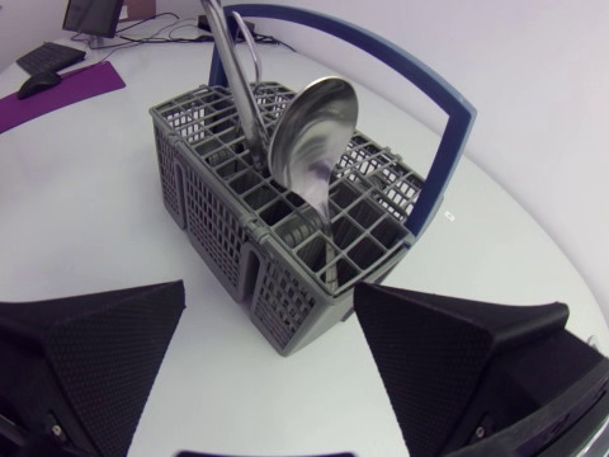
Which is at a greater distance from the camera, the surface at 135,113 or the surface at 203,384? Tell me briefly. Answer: I think the surface at 135,113.
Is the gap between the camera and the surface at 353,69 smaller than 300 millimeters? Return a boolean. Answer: false
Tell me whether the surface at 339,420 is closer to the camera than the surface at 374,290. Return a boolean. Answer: false
